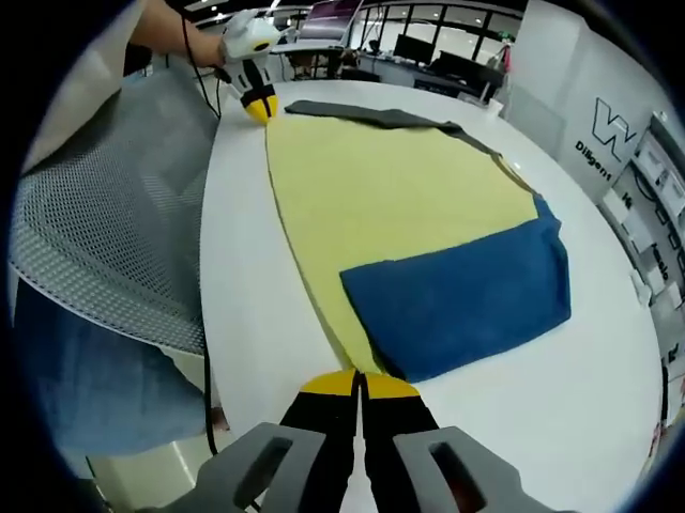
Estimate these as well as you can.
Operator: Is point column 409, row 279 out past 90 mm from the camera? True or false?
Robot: True
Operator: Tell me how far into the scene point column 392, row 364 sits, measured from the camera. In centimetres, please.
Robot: 13
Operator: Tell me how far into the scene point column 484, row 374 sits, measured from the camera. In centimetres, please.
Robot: 13
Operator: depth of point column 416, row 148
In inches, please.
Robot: 11
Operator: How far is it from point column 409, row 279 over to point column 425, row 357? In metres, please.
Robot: 0.06
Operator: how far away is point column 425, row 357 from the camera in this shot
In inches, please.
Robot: 5
